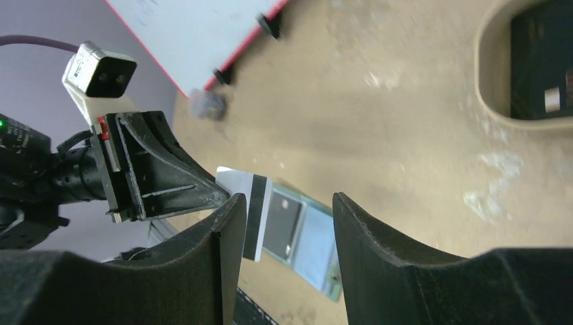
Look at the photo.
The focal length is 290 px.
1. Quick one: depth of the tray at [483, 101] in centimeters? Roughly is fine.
about 21 cm
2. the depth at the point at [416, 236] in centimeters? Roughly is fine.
about 29 cm
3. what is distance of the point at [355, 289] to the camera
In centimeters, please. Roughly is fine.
about 10 cm
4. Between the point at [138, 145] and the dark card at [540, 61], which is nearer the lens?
the dark card at [540, 61]
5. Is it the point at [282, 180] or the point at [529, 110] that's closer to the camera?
the point at [529, 110]
